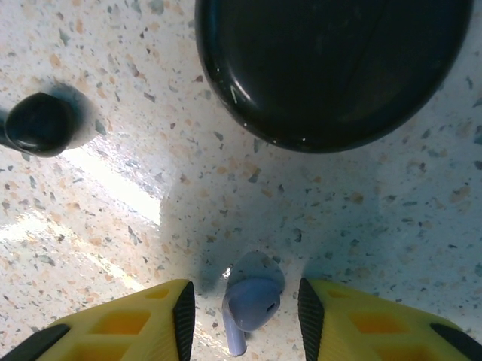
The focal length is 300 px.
Suppose the lilac earbud at pixel (252, 297) and the round black puck traded spots. Would the lilac earbud at pixel (252, 297) then be nearer the camera than the round black puck? Yes
In a mirror-image copy of this picture, where would the lilac earbud at pixel (252, 297) be relative to the round black puck: right or left? Right
With only leftward moves allowed in the camera's view, which of the lilac earbud at pixel (252, 297) or the round black puck should be moved to close the gap between them? The round black puck
In a depth map from this camera where larger values mean farther, would the lilac earbud at pixel (252, 297) have a smaller value than the round black puck? No
